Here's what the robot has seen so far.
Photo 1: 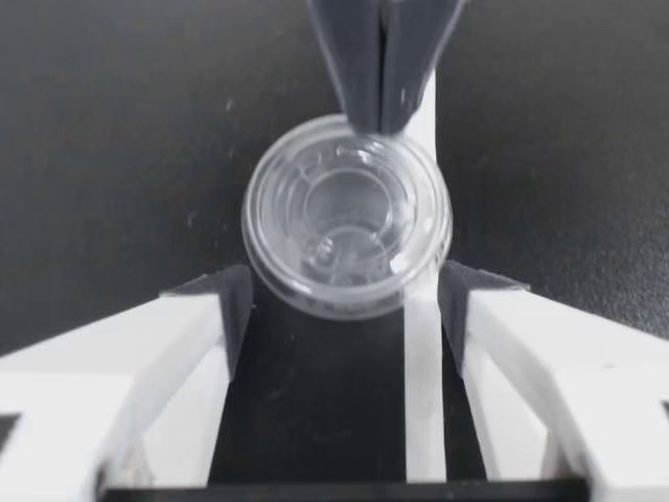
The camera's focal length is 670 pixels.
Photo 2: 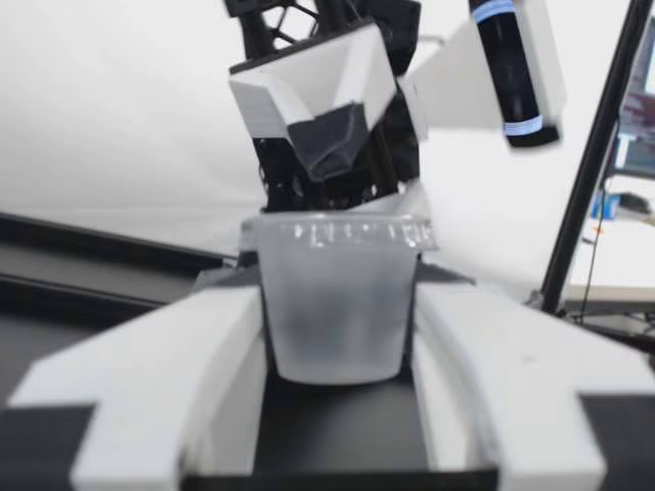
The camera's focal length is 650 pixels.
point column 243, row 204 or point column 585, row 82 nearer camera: point column 585, row 82
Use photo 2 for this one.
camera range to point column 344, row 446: 47 cm
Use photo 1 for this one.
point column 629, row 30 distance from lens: 19 cm
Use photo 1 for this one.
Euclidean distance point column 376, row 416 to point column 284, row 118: 8 cm
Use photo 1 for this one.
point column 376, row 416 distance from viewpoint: 15 cm
